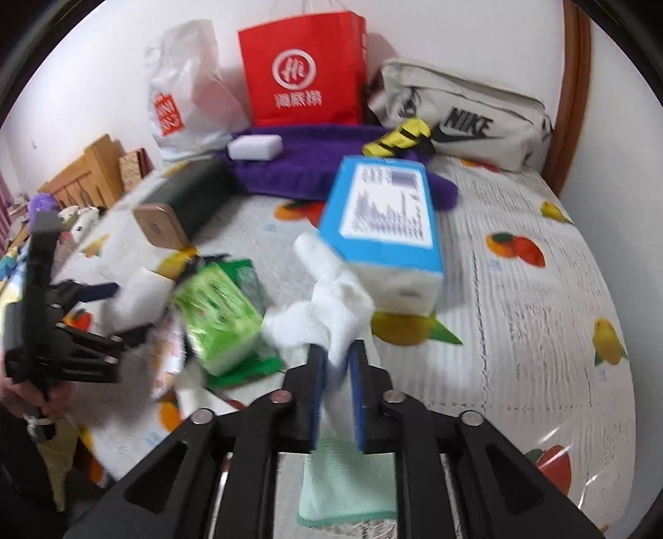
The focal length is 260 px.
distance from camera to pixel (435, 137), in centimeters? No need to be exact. 38 cm from the camera.
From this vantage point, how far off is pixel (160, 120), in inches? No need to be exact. About 15 in.
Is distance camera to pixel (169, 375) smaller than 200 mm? Yes.
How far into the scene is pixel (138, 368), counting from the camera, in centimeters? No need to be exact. I'd estimate 17 cm.
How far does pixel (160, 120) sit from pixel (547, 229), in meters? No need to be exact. My estimate is 0.76 m.
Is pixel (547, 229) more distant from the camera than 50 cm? No.
